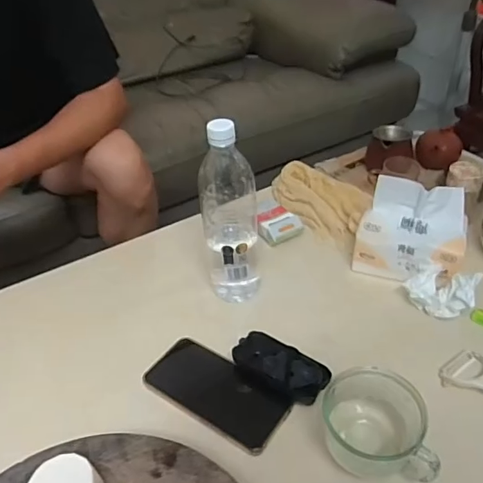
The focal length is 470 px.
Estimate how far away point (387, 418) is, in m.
0.422
